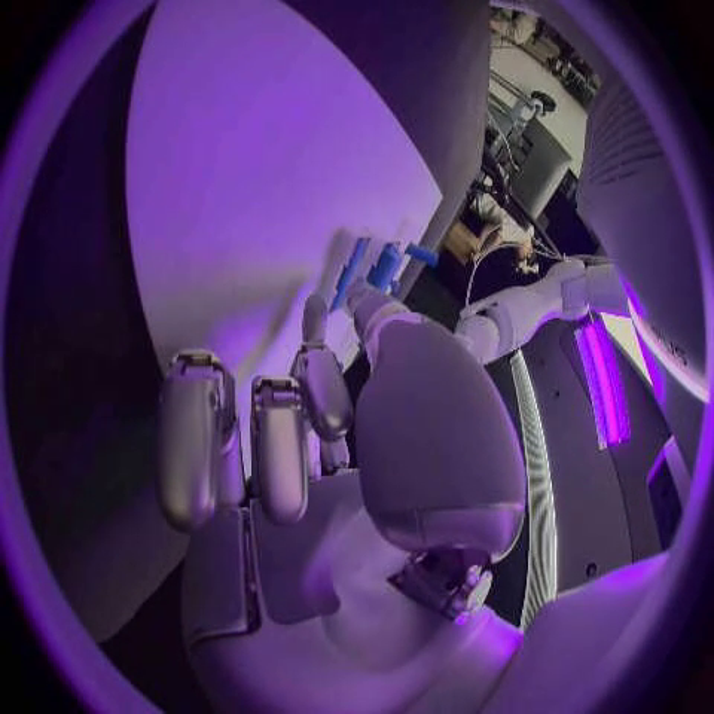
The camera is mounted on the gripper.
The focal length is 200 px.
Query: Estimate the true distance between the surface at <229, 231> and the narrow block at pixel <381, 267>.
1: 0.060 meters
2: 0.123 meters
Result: 2
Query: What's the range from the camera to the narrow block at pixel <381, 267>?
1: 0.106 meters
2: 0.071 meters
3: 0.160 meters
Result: 3
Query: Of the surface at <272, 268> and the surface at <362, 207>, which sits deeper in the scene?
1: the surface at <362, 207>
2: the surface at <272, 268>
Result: 1
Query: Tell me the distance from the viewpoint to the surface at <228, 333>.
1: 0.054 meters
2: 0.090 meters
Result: 2
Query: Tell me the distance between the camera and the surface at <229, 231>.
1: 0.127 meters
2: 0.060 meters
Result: 2
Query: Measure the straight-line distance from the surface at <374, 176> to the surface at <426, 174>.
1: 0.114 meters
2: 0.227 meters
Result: 1
